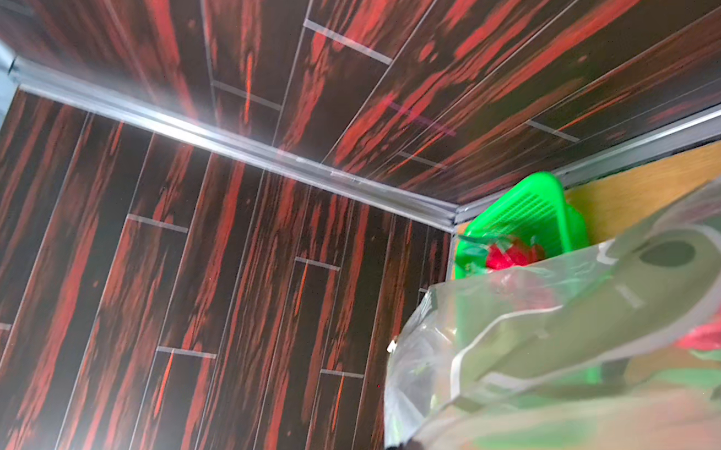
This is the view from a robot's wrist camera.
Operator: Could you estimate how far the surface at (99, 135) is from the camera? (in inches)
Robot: 31.7 inches
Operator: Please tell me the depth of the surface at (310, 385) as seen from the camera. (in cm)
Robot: 85.0 centimetres
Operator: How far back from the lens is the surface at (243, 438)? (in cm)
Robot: 79.0 centimetres
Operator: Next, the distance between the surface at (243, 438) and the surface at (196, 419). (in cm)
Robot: 10.3 centimetres
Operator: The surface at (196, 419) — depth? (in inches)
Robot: 30.3 inches
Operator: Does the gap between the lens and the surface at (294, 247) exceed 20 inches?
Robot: Yes
